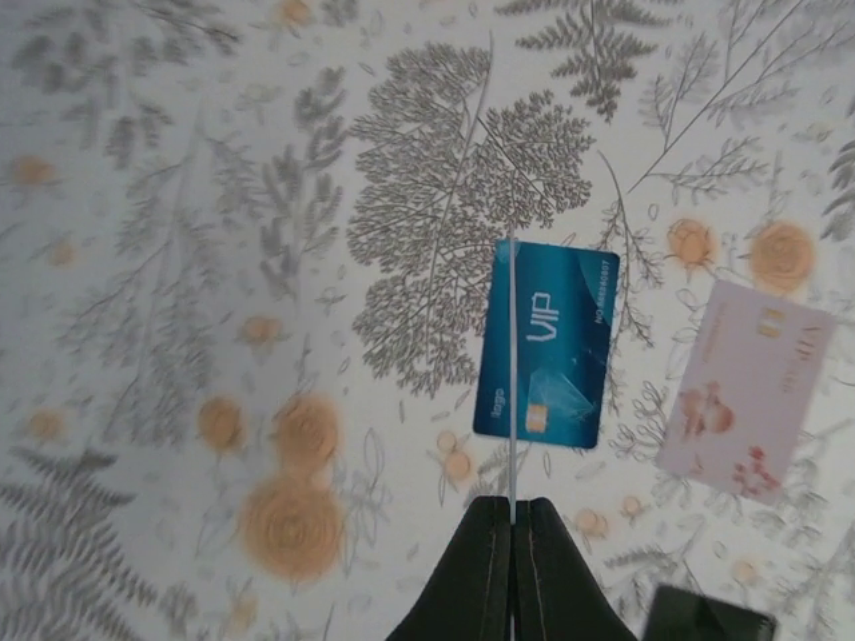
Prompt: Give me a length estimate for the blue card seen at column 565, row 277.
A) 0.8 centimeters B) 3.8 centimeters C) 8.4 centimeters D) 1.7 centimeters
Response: C

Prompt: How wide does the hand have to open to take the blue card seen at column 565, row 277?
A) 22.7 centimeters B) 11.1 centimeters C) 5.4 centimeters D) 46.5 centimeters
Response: C

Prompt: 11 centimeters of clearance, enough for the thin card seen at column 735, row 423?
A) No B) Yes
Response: B

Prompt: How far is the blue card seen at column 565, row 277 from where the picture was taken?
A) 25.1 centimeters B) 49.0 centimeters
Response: A

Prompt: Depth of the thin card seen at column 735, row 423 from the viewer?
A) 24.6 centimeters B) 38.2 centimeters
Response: A

